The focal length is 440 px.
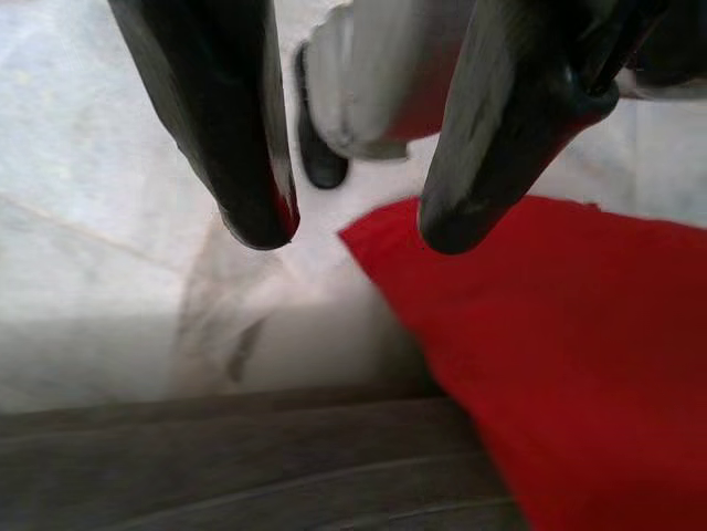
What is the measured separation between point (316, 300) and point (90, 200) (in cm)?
33.6

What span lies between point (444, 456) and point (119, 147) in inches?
21.39

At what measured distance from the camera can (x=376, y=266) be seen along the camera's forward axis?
24.21 inches

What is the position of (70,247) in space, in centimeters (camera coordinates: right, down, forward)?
(-38.6, -2.2, 58.3)

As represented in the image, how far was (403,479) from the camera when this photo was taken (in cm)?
29.4

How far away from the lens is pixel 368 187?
2.079 feet

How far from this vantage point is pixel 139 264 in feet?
1.97

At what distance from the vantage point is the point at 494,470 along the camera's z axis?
292 millimetres

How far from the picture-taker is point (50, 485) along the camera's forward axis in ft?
0.99

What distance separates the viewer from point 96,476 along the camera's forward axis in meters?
0.31

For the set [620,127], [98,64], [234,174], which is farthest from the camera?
[620,127]

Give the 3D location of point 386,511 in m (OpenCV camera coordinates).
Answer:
(0.019, 0.157, 0.274)

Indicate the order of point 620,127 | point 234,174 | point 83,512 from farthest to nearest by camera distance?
1. point 620,127
2. point 83,512
3. point 234,174

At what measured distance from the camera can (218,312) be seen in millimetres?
629

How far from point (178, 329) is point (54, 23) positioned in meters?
0.42

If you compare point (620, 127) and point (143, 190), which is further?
point (620, 127)

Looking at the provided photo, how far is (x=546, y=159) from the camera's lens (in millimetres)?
65

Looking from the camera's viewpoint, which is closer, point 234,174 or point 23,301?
point 234,174

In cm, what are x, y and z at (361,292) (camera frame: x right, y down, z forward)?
(0.8, 4.4, 66.6)

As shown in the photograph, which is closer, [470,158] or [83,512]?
[470,158]

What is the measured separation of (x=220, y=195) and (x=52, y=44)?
2.140ft

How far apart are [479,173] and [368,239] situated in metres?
0.55

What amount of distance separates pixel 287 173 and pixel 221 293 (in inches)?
22.63
